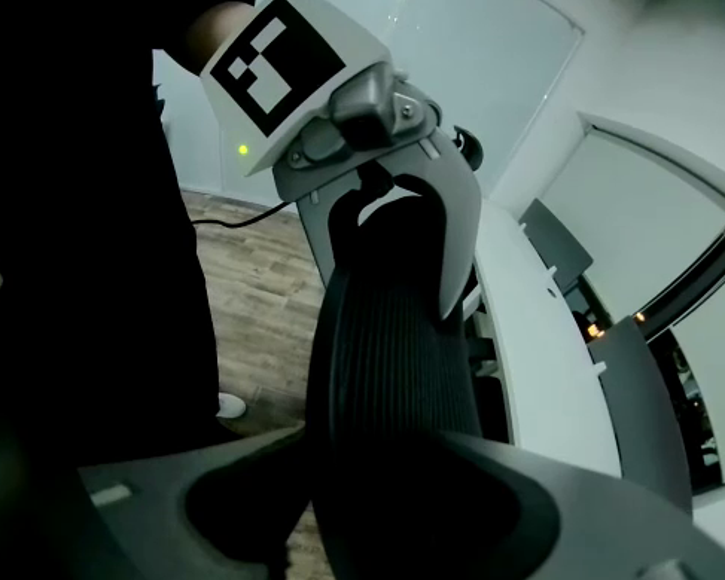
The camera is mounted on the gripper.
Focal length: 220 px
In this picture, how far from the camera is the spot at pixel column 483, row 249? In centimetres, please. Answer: 98.7 centimetres
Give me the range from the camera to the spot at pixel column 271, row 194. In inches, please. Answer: 77.2 inches
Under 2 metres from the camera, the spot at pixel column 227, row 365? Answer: yes
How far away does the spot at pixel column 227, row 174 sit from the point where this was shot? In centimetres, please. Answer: 186.0 centimetres
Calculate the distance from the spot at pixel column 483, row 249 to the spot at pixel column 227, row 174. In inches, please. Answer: 87.6 inches
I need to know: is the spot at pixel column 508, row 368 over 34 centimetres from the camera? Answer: yes
